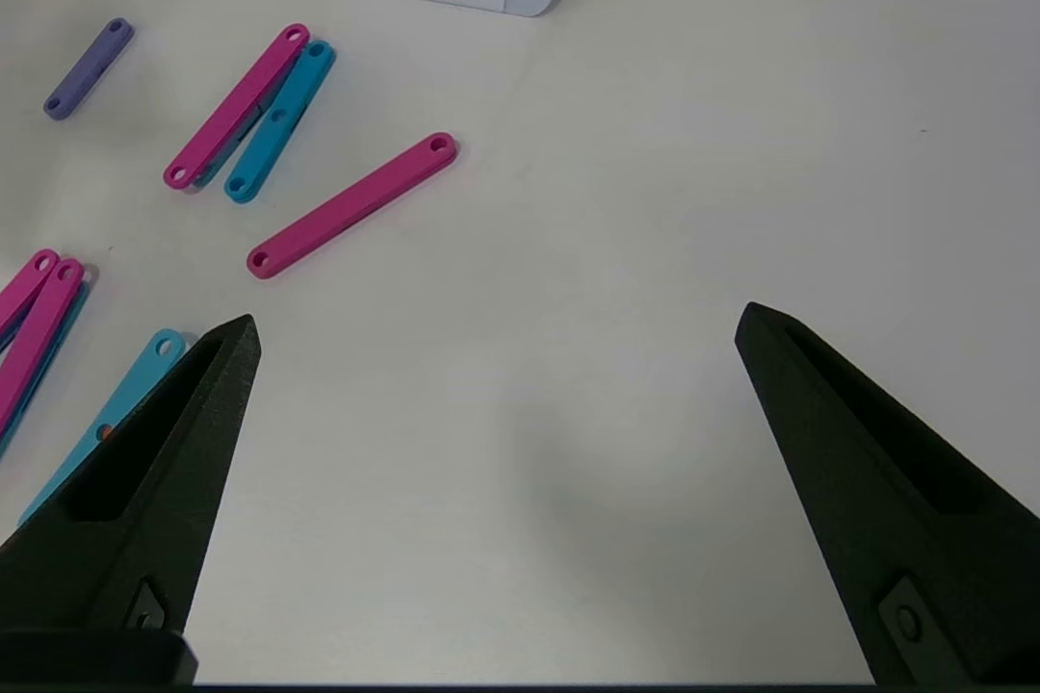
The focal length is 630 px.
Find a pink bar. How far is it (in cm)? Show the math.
Location: (430, 155)
Opposite edges: (249, 270), (453, 140)
Apparent size = √((453 − 249)² + (270 − 140)²) = 242 px
Actual size ≈ 12.7 cm
Distance = focal length × actual size ÷ apparent size = 630 × 12.7 ÷ 242 = 33.1 cm
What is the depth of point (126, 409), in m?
0.309
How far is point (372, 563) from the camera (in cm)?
26.3
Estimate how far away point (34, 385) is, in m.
0.337
